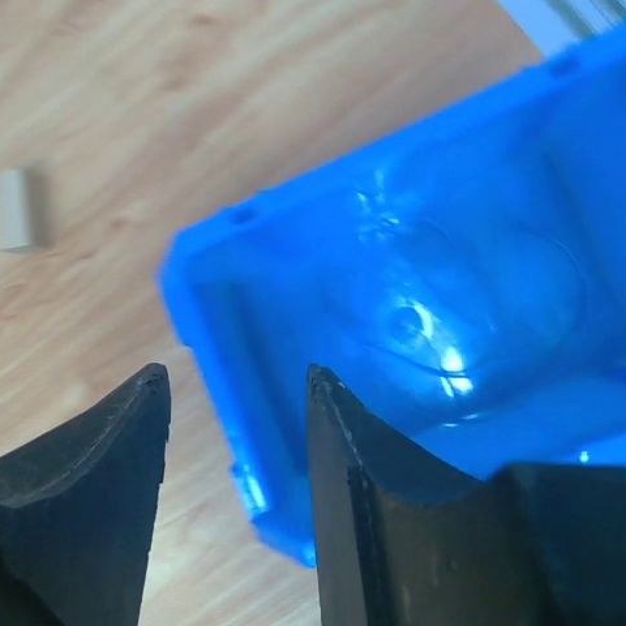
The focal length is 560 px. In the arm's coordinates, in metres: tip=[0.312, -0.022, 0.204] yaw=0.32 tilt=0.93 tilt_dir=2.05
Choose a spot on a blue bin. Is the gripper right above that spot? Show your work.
Blue bin: pixel (540, 170)
Going straight down, the gripper lands at: (313, 350)
Error right in the picture ≈ 0.127 m
Error up in the picture ≈ 0.099 m
Picture right, in the arm's axes = (cos(yaw), sin(yaw)) = (cos(0.32), sin(0.32)) = (0.949, 0.315)
Picture up, in the arm's axes = (-sin(yaw), cos(yaw)) = (-0.315, 0.949)
Move = error right * picture right + error up * picture up = 0.127 * (0.949, 0.315) + 0.099 * (-0.315, 0.949) = (0.089, 0.134) m
New position = tip + move = (0.312, -0.022) + (0.089, 0.134) = (0.401, 0.112) m
Distance to move = sqrt(0.089^2 + 0.134^2) = 0.161 m
Lined up (within 0.02 m)? 0.161 >= 0.02, so no
